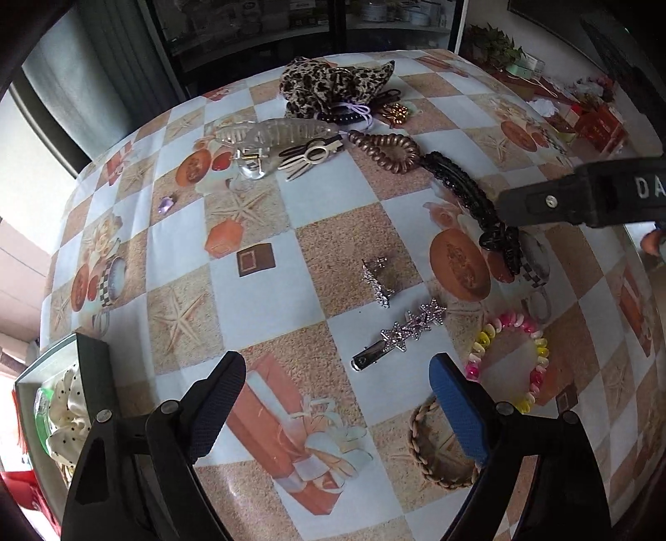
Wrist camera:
| sensor-to-point at <380, 457> distance | 12 cm |
| the point at <385, 381> to the point at <370, 189> dist | 13 cm |
| the point at <192, 287> range from camera | 16 cm |
| the point at <396, 472> z distance from camera | 11 cm |
| viewer distance to the point at <208, 274> | 16 cm |
| measured distance the point at <192, 287> to the point at <396, 472> | 18 cm |
